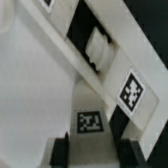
farther from camera: the panel floor at column 30, row 90 or the leg at column 91, row 120? Reply in plain English.
The panel floor.
How far off is the panel floor at column 30, row 90 from the spot at pixel column 78, row 41? [mm] Reply in plain English.
Looks like 70 millimeters.
What is the distance between the camera and the spot at pixel column 70, row 95? [mm] Reply in plain English.
The spot at pixel column 70, row 95 sits about 156 millimeters away.
What's the distance from my viewpoint to the spot at pixel column 60, row 69? [mm] Reply in plain English.
Depth: 148 millimeters.
how far away is the leg at column 91, row 120 from the spot at pixel column 97, row 50
[mm] Reply in plain English.
54 millimeters or so.
Give the 3D distance separating the spot at pixel column 102, row 44 and the spot at pixel column 70, row 95. [mm] Reply in plain English.
It's about 57 millimeters.
How far does the camera sit from the spot at pixel column 53, row 50? [mm] Reply in plain English.
I'd estimate 143 millimeters.
